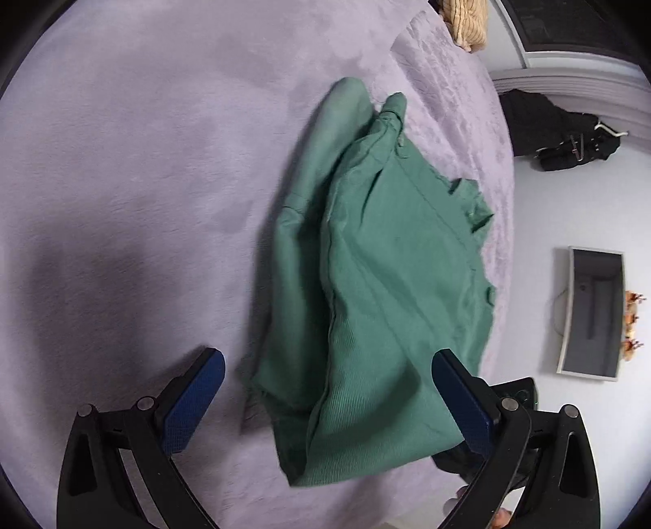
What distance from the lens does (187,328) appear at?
0.319 feet

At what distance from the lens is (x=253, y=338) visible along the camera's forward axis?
4.86 inches

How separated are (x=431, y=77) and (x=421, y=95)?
0.188 feet

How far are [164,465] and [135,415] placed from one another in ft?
0.08

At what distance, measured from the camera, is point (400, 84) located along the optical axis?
0.628 feet

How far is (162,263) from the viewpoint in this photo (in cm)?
8.7

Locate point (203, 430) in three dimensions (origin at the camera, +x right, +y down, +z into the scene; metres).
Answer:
(-0.066, 0.080, 0.106)

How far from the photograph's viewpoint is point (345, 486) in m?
0.19

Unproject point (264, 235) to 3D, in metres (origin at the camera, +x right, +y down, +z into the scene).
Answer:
(-0.030, -0.022, 0.120)

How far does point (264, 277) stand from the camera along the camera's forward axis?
0.12 m

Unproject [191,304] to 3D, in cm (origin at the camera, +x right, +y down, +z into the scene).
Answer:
(-5.8, 1.0, 9.7)

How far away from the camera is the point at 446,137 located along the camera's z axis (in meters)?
0.26

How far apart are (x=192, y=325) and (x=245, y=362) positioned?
3.7 centimetres

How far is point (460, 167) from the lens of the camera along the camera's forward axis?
304mm

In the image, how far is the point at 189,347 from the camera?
0.10m

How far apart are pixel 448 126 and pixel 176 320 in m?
0.37

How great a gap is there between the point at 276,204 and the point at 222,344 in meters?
0.07
